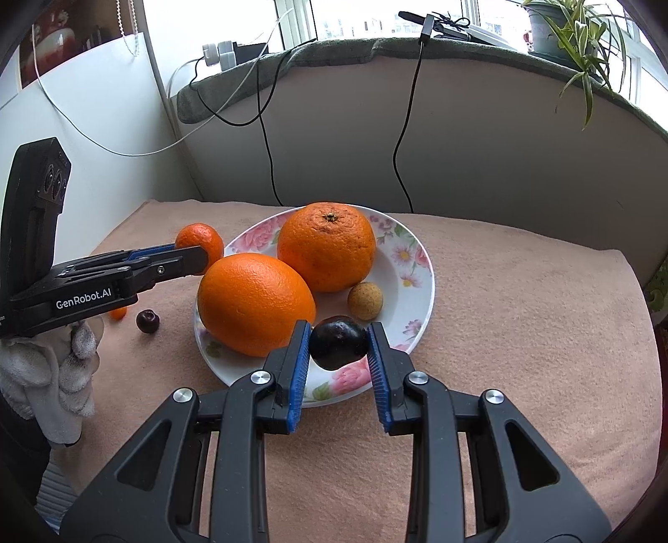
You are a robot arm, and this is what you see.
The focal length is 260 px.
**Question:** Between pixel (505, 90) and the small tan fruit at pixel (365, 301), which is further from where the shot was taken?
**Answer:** pixel (505, 90)

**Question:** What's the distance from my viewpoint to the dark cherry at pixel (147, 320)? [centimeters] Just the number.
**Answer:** 19.2

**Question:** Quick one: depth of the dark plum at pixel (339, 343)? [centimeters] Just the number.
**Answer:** 10.5

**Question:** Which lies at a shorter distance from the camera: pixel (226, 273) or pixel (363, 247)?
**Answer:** pixel (226, 273)

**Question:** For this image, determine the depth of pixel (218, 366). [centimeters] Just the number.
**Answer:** 14.0

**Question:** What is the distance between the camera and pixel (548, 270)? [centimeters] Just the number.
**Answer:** 18.0

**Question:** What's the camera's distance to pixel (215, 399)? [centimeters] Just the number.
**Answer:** 7.0

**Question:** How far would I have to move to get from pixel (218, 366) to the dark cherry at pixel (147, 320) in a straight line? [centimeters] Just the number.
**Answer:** 11.8

